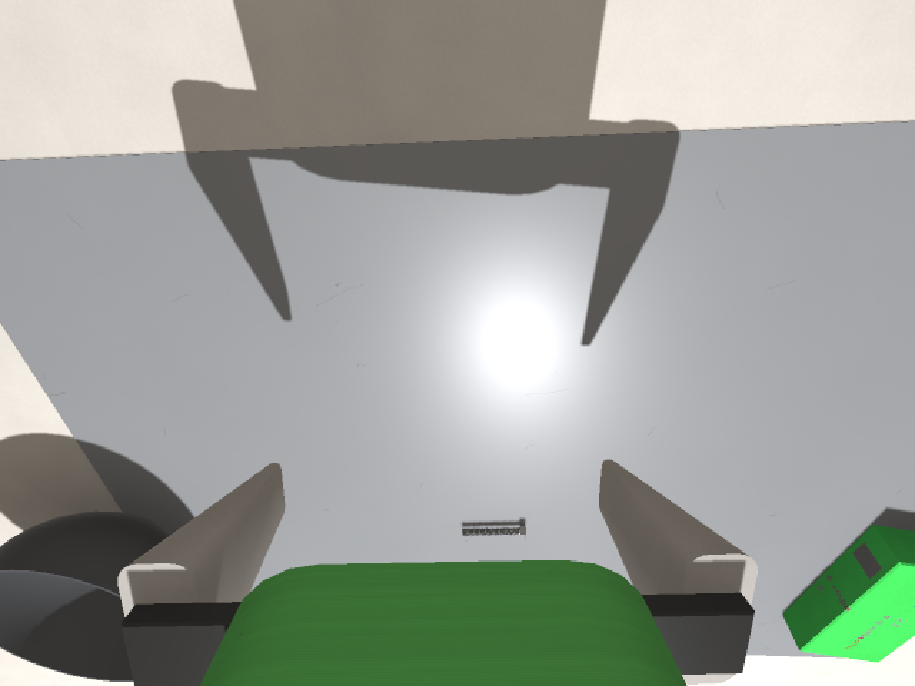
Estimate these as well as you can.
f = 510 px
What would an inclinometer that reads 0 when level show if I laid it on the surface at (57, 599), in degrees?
64 degrees.
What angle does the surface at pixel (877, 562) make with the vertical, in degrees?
0 degrees.
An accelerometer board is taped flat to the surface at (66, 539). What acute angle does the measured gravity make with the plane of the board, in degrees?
10 degrees.
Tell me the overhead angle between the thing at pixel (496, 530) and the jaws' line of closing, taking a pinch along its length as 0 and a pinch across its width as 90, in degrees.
7 degrees.
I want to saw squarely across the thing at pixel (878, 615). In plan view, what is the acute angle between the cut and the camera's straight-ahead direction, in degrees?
80 degrees.
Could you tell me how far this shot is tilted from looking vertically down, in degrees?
34 degrees.
